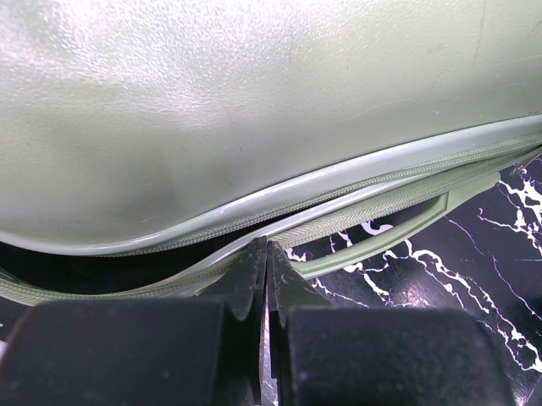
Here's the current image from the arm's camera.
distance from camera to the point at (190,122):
4 inches
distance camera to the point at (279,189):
5 inches
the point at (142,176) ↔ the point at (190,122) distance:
1 inch
